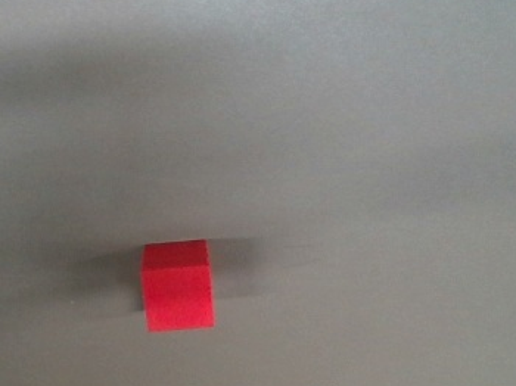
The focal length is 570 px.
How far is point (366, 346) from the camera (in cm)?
34.0
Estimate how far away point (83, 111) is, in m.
0.295
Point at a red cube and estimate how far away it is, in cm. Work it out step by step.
Position in the image: (174, 268)
Edge pixels: (173, 242), (180, 328)
Size in the image = sqrt((180 - 173)^2 + (328 - 242)^2) = 86 px
Actual size: about 4.7 cm
Depth = focal length * actual size / size in the image = 570 * 4.7 / 86 = 31.2 cm
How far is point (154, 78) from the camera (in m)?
0.291
